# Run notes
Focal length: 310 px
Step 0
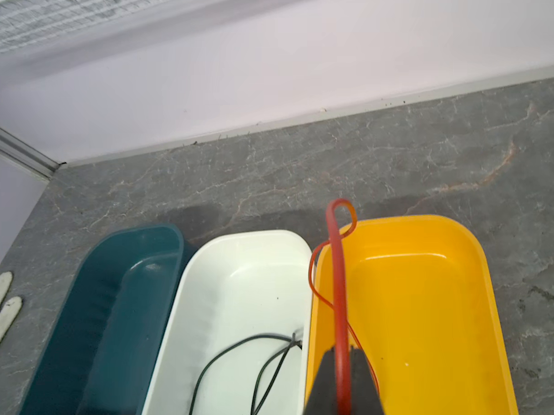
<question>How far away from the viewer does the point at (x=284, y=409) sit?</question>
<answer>333 mm</answer>
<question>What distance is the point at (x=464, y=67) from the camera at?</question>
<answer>419 mm</answer>
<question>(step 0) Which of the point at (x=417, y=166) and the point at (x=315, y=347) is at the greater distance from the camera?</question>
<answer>The point at (x=417, y=166)</answer>
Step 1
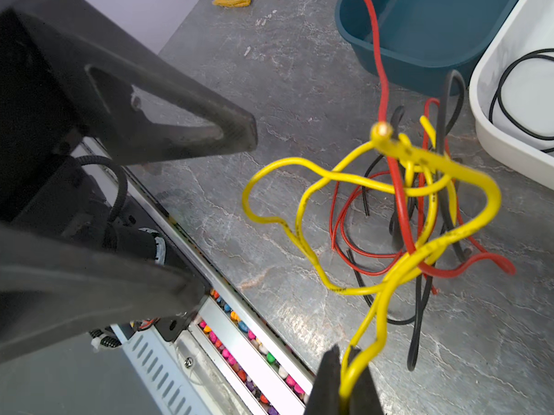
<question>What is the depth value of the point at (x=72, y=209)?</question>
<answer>153 mm</answer>
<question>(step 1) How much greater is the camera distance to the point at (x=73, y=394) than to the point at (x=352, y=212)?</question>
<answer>113 mm</answer>
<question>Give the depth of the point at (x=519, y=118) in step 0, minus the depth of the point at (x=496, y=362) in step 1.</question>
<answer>137 mm</answer>
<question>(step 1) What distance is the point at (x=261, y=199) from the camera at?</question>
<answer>369 mm</answer>
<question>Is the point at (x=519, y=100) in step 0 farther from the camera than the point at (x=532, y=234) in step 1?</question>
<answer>Yep</answer>
